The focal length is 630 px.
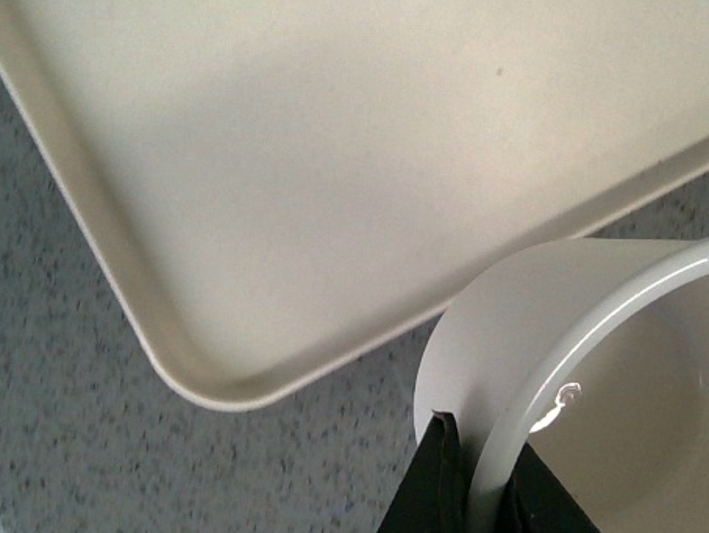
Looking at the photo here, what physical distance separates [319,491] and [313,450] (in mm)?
15

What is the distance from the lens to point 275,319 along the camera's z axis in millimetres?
239

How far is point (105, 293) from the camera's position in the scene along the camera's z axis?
0.795ft

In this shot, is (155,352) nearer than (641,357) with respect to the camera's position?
No

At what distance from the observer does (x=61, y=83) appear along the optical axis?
0.251 meters

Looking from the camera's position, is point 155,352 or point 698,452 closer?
point 698,452

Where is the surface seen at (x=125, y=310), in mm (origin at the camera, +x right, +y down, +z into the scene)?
(-82, 16, 231)

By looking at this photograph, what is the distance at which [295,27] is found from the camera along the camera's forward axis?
0.251 metres

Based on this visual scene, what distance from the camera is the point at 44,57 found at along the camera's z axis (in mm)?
252

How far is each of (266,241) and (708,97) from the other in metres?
0.184

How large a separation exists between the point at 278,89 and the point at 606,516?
0.619 ft

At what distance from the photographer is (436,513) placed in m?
0.072

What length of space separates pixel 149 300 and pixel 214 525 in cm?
8.7

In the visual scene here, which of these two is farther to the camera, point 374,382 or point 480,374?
point 374,382

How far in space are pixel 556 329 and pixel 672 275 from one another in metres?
0.015

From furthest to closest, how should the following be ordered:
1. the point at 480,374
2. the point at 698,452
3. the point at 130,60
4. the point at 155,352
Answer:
the point at 130,60
the point at 155,352
the point at 698,452
the point at 480,374

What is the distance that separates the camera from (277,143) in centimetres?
24.6

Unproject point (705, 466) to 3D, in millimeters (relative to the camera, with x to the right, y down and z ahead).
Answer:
(90, 51, 149)

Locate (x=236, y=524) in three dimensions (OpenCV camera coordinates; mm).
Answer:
(-44, 96, 231)

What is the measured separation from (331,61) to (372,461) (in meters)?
0.155

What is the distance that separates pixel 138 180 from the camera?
0.808 ft

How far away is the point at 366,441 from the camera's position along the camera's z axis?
9.17 inches

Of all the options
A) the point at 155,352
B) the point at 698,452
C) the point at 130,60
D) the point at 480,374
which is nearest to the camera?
the point at 480,374
